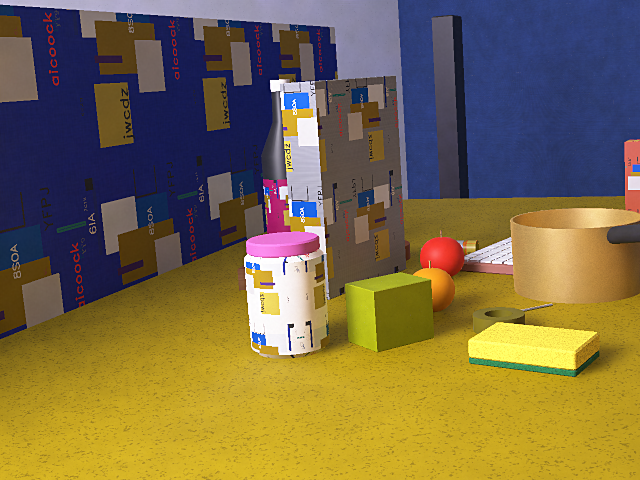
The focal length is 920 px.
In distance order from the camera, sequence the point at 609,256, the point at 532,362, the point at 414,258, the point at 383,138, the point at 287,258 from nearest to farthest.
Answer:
1. the point at 532,362
2. the point at 287,258
3. the point at 609,256
4. the point at 383,138
5. the point at 414,258

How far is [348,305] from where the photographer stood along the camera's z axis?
1.038 m

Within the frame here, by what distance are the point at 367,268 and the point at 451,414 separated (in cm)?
53.7

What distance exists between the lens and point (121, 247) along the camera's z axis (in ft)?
4.631

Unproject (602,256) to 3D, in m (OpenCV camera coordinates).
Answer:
(0.348, 0.020, 1.134)

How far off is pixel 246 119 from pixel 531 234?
78.4 centimetres

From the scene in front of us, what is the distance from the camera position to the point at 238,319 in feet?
3.892

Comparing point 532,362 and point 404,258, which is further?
point 404,258

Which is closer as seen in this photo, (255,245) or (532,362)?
(532,362)

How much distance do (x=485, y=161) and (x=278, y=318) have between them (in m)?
3.757

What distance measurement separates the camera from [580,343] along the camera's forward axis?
0.900 meters

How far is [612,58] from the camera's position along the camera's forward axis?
3966mm

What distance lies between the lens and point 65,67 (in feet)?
4.223

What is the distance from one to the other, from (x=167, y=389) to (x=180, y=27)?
82.3 centimetres

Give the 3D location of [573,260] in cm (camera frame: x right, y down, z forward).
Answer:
(31.4, 2.5, 113.8)

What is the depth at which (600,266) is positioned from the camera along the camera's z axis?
44.72 inches

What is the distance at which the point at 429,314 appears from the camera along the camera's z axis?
103.4 cm

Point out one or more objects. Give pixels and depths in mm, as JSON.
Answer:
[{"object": "sponge", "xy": [535, 348], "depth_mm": 898}, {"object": "pot", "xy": [576, 255], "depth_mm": 1136}]
